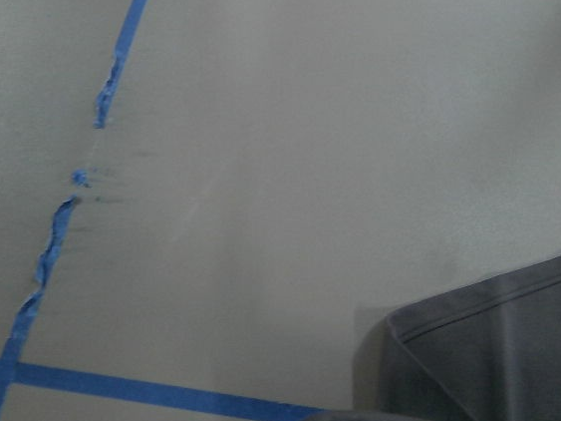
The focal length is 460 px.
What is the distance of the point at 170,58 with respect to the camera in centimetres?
31.2

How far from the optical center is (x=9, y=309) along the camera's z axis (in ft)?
0.799

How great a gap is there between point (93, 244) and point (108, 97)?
99 millimetres

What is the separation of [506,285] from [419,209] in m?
0.065

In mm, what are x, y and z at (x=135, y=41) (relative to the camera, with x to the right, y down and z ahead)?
(-98, -114, 316)

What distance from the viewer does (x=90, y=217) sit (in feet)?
0.870

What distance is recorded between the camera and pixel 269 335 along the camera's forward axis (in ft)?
0.804

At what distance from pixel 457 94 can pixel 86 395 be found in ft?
0.944

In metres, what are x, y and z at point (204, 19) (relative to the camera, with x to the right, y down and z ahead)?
(-0.053, -0.134, 0.327)

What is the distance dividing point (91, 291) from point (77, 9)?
0.662ft

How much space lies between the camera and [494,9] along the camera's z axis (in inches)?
13.62

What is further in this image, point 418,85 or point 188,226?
point 418,85

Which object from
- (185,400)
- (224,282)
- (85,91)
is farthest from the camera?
(85,91)

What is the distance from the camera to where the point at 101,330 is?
24.2cm

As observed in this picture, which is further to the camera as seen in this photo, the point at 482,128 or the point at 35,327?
the point at 482,128

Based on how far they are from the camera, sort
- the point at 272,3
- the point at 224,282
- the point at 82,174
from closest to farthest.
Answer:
the point at 224,282, the point at 82,174, the point at 272,3

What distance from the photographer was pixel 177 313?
24.7cm

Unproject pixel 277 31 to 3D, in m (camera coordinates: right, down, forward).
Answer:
(-0.002, -0.125, 0.326)

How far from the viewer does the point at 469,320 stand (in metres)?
0.251

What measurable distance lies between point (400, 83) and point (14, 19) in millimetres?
267

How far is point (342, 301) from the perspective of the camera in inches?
10.01

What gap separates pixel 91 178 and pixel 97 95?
0.059m
